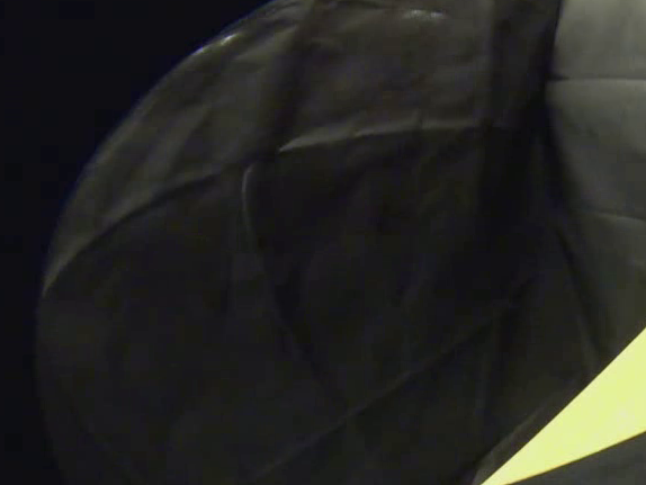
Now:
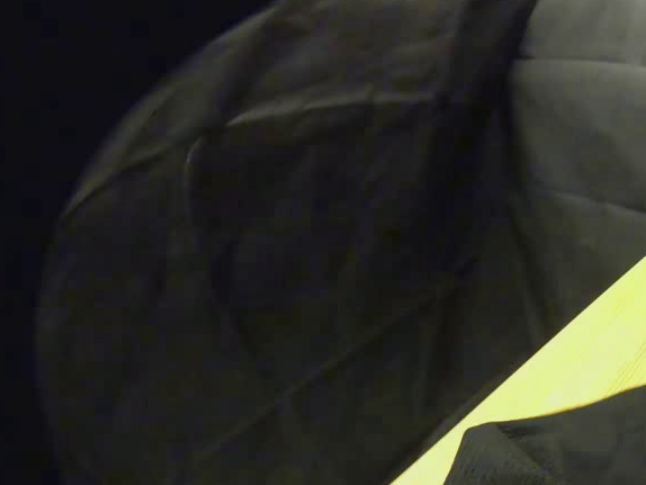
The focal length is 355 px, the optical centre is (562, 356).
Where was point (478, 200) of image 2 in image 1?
[530, 223]
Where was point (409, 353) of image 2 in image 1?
[471, 373]
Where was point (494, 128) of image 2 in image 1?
[539, 152]
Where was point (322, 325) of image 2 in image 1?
[387, 347]
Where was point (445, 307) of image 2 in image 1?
[504, 328]
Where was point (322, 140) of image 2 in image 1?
[376, 167]
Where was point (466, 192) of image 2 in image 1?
[518, 216]
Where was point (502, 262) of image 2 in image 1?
[557, 283]
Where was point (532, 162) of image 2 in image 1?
[579, 184]
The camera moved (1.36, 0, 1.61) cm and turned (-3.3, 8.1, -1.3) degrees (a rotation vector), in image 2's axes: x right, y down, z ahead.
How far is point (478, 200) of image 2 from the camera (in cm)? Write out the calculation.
Match in image 1: (530, 223)
Lens distortion: too large to triangulate
Estimated depth: about 59.2 cm
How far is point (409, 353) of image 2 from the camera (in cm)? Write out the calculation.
Match in image 1: (471, 373)
Lens distortion: too large to triangulate
Estimated depth: about 51.9 cm
